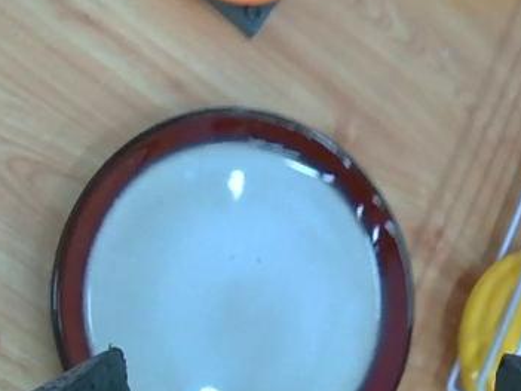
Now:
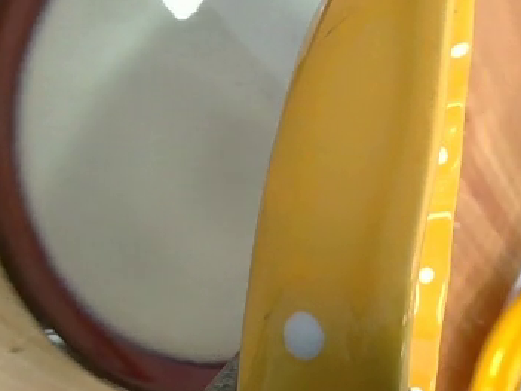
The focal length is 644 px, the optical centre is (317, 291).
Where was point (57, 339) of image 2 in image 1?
out of view
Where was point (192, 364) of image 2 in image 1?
out of view
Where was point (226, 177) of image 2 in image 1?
[240, 323]
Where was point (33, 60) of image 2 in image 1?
[92, 276]
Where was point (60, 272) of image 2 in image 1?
out of view
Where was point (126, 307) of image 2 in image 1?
out of view
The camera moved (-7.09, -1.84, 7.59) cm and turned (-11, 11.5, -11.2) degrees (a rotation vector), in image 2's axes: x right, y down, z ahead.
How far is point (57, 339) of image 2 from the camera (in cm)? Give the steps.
Match in image 1: out of view, so can't triangulate
Depth by eye: about 21.5 cm
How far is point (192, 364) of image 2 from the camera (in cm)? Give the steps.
Match in image 1: out of view, so can't triangulate
Depth by eye: about 25.9 cm
